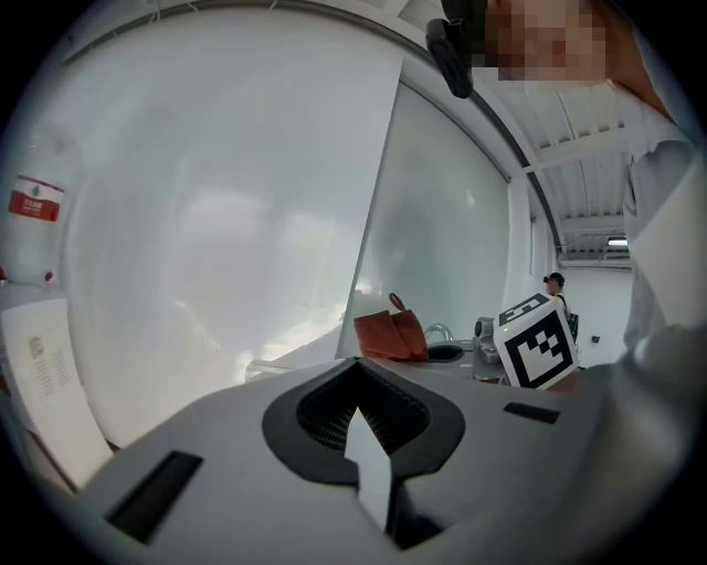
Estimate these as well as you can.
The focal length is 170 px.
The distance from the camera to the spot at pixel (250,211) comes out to 0.381 m.
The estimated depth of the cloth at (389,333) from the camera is 0.187 m.
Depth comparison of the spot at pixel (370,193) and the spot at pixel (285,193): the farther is the spot at pixel (370,193).
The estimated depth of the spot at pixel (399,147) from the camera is 0.723 m.
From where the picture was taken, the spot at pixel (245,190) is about 0.371 m away.
